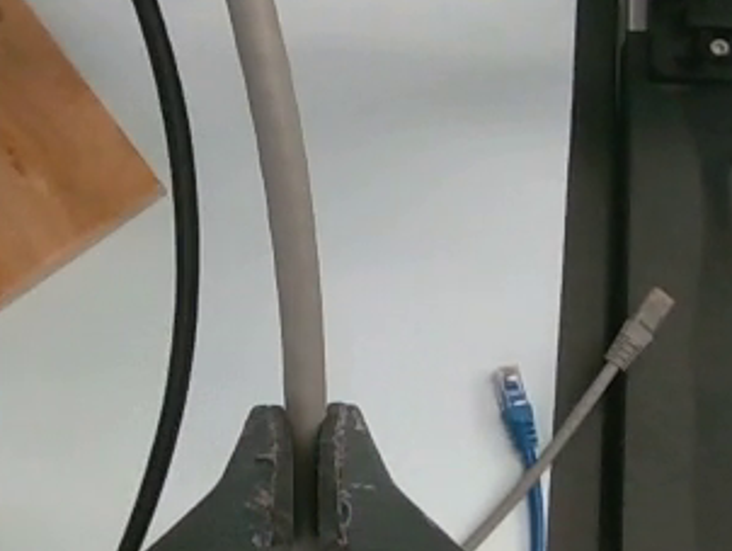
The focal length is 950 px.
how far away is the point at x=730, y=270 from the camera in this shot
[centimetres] roughly 50.1 centimetres
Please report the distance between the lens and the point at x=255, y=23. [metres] roughly 0.121 metres
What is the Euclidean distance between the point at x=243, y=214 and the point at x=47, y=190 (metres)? roughly 0.111 metres
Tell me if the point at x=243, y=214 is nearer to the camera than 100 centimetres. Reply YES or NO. YES
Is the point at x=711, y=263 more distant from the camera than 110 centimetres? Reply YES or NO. NO
